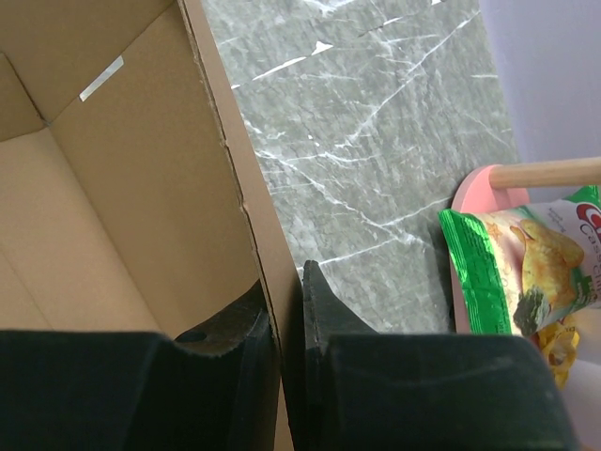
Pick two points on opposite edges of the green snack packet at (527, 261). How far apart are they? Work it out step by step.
Physical span ≈ 14.4 cm
Edges: (519, 207), (539, 329)
Span in the image = √((539 − 519)² + (329 − 207)²) = 124 px
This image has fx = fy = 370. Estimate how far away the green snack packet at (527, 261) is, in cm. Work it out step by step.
Distance from the camera = focal length × physical span / span in the image = 370 × 14.4 / 124 = 43.0 cm
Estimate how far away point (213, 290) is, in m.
0.20
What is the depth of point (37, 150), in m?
0.24
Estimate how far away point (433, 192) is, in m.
0.46
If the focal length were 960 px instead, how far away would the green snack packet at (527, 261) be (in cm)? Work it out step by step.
Distance from the camera = focal length × physical span / span in the image = 960 × 14.4 / 124 = 111.5 cm
